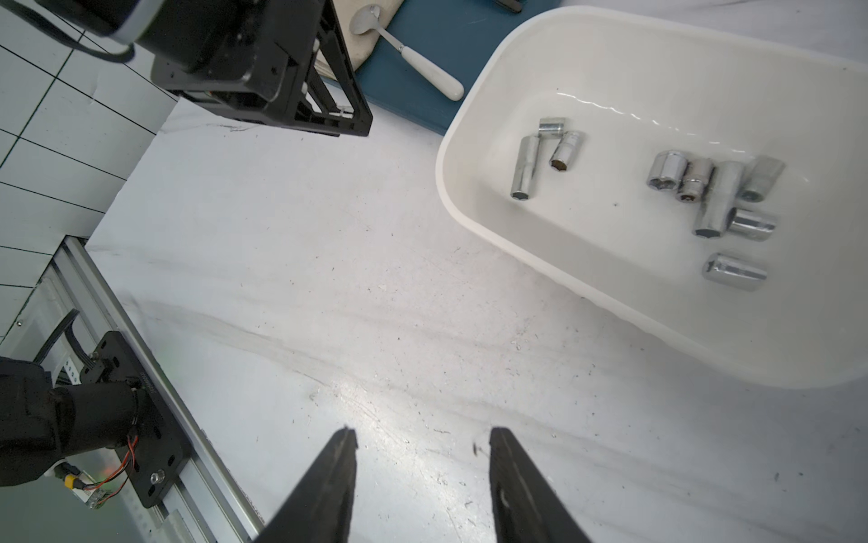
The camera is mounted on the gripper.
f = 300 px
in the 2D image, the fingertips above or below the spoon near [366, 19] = below
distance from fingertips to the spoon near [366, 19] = 404 millimeters
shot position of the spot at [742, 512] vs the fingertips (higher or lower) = lower
